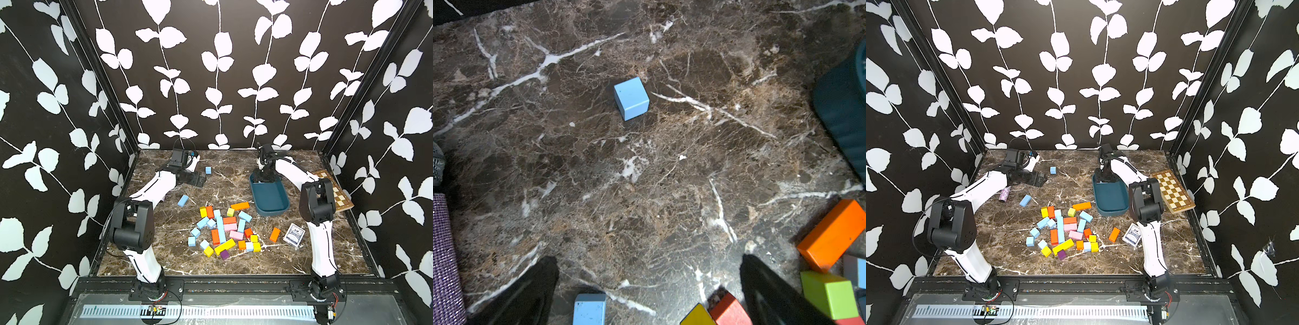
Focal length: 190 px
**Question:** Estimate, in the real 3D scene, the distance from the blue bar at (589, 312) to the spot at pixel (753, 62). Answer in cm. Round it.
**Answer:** Best guess: 34 cm.

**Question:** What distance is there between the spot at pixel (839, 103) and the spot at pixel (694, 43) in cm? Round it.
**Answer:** roughly 19 cm

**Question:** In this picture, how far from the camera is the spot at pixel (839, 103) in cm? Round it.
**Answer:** Looks like 22 cm.

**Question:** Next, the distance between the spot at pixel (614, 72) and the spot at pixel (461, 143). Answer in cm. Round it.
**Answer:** Around 19 cm.

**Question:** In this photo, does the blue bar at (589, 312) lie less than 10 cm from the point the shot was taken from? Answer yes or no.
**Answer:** no

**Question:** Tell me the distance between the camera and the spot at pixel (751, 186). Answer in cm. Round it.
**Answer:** 23 cm from the camera.

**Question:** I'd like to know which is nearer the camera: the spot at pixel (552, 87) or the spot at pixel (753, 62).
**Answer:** The spot at pixel (552, 87) is nearer the lens.

